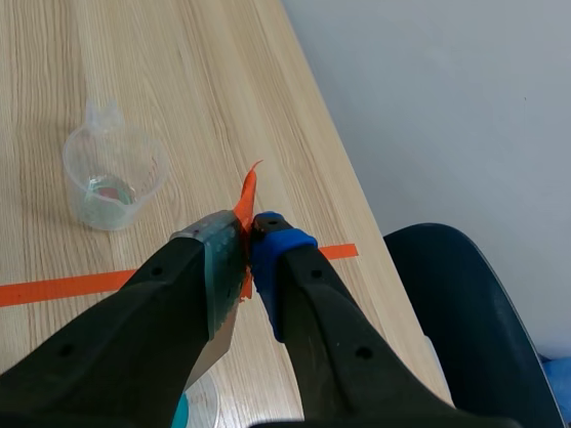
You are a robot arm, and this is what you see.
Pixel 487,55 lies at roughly 33.8 inches from the camera.
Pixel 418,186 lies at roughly 46.5 inches from the camera.
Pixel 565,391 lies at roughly 62.9 inches from the camera.
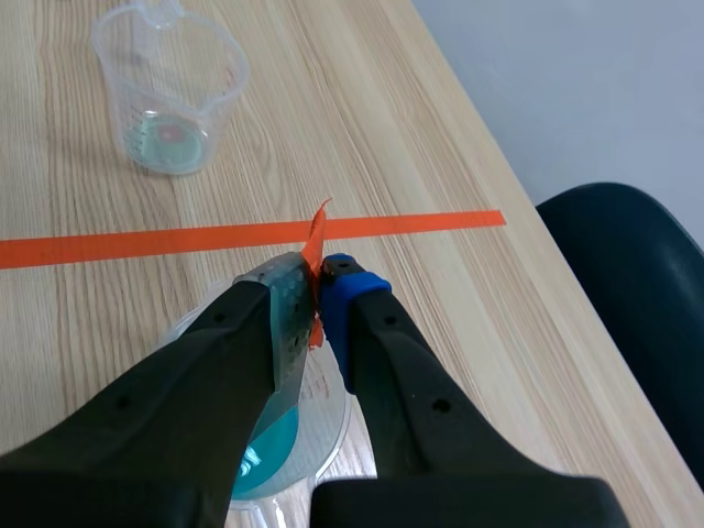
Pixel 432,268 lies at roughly 15.6 inches from the camera.
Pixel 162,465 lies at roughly 2.4 inches from the camera.
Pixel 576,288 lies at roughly 18.6 inches from the camera.
